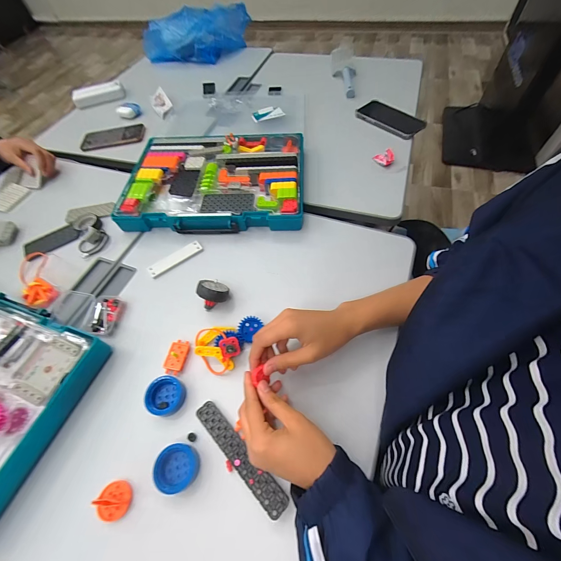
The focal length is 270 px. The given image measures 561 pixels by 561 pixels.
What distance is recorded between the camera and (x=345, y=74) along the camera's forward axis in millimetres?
770

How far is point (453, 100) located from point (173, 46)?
5.961 feet

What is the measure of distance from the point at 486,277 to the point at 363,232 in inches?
13.13

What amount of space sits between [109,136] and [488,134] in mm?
1726

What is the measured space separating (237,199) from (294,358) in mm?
331

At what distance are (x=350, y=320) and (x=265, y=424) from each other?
0.152 meters

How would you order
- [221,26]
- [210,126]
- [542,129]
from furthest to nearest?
1. [542,129]
2. [221,26]
3. [210,126]

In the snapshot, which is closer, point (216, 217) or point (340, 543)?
point (340, 543)

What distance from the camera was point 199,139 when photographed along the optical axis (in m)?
0.635

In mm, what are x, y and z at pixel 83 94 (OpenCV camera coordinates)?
(-606, -574, 846)

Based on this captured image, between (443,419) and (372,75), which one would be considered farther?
(372,75)

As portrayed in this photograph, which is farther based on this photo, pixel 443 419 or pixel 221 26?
pixel 221 26

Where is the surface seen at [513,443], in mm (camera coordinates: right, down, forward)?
(134, 93, 157)

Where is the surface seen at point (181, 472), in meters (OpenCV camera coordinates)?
(-0.117, 0.228, 0.327)

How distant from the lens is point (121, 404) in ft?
1.280

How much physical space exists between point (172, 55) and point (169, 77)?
8.1cm

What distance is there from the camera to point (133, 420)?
1.263ft

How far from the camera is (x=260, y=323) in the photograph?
1.341ft

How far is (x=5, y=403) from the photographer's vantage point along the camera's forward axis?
0.345m

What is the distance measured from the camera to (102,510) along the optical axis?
12.20 inches

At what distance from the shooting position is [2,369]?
396 millimetres

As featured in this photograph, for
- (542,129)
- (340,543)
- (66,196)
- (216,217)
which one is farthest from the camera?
(542,129)

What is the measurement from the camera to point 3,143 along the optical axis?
62.0 centimetres
